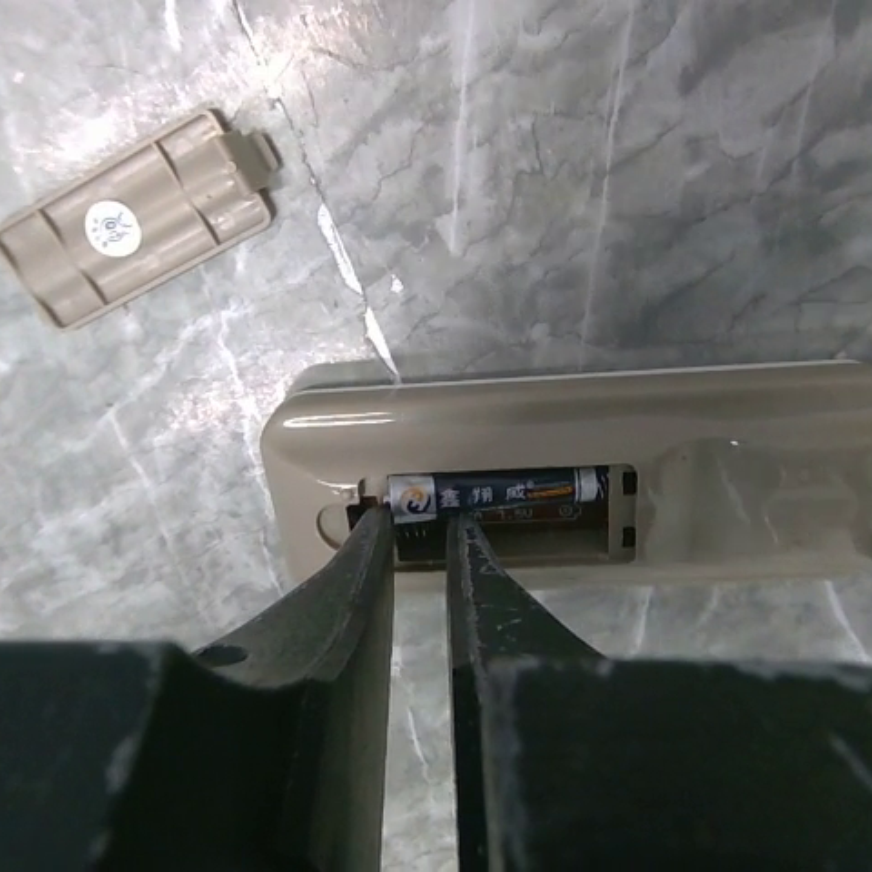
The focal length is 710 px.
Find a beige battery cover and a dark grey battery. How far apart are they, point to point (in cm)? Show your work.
Beige battery cover: at (178, 198), depth ≈ 14.0 cm
Dark grey battery: at (420, 498), depth ≈ 14.7 cm
Gap in the image plane ≈ 7.6 cm
Depth gap = 14.7 − 14.0 = 0.7 cm
Distance = √(gap in the image plane² + depth gap²) = √(7.6² + 0.7²) = 7.6 cm
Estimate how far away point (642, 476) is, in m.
0.141
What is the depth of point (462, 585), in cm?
10.1
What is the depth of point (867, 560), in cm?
15.3
